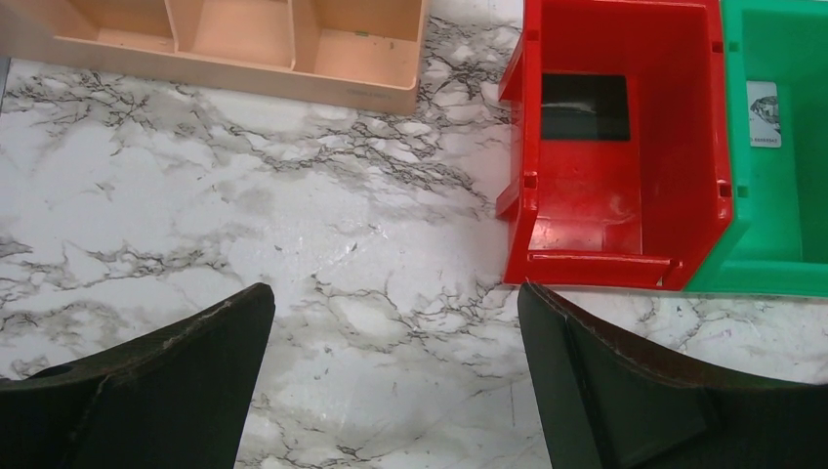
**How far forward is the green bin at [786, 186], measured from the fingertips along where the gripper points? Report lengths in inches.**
approx. 6.0 in

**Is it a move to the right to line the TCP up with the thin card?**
yes

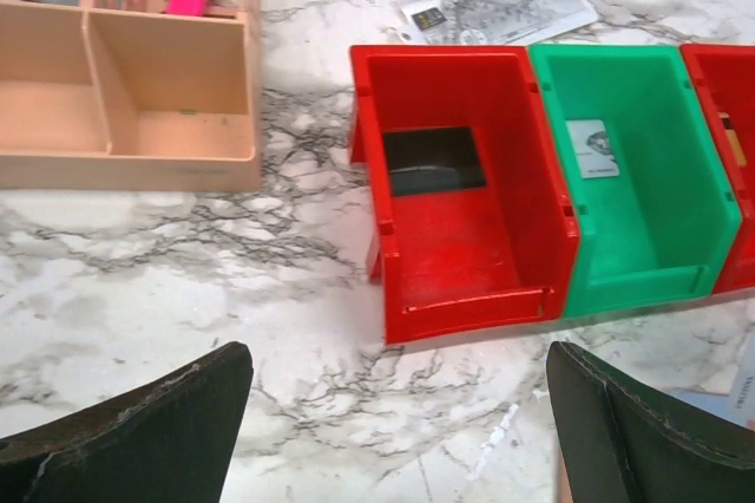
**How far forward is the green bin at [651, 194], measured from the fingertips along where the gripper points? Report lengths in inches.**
approx. 9.1 in

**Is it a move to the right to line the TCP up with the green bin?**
yes

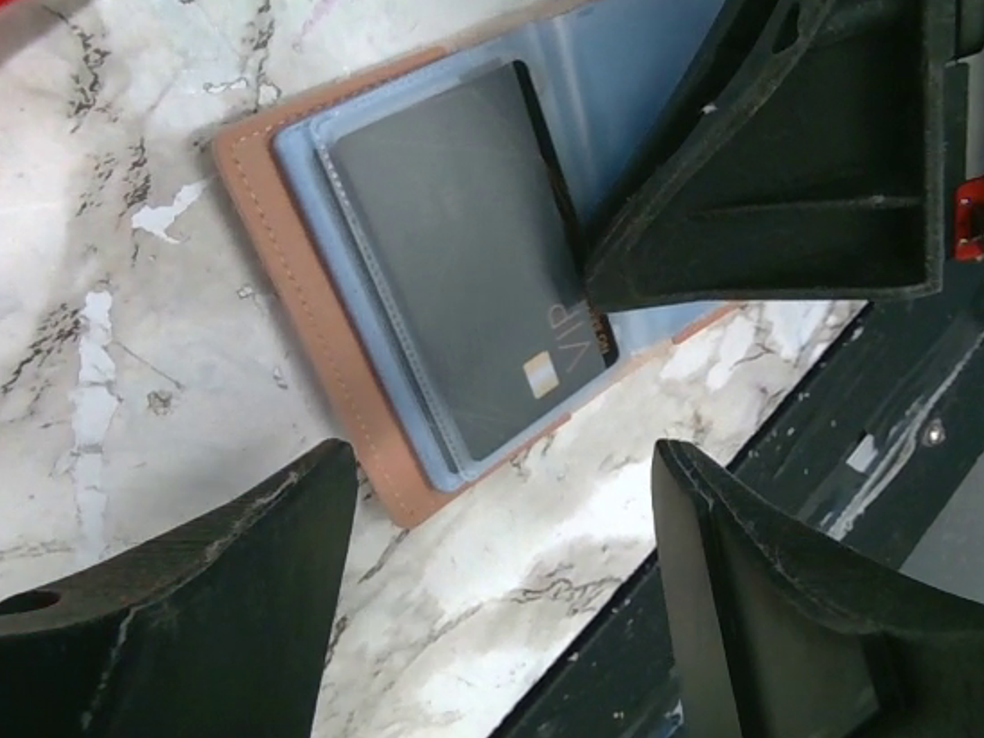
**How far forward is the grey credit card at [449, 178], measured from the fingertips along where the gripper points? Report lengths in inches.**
approx. 2.6 in

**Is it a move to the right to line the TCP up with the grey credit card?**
no

